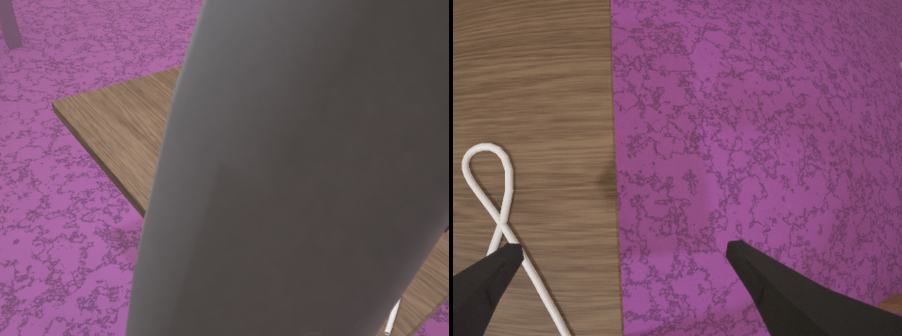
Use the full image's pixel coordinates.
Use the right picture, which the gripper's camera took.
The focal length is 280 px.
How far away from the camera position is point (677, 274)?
106.5 cm

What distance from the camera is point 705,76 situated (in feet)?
4.425

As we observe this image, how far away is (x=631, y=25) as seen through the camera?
4.440ft

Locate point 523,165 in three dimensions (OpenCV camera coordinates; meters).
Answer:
(-0.114, 0.000, 0.184)

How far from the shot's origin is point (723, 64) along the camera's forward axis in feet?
4.593

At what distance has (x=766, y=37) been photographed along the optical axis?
5.074ft

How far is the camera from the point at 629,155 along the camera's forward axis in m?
1.153

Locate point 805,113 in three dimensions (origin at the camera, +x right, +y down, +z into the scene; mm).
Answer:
(730, -287, 1435)

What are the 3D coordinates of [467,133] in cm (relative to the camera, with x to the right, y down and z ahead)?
(-17.1, -2.6, 17.8)

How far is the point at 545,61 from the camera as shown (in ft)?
0.690

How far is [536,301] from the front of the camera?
0.161 meters

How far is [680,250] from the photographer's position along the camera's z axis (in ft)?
3.588
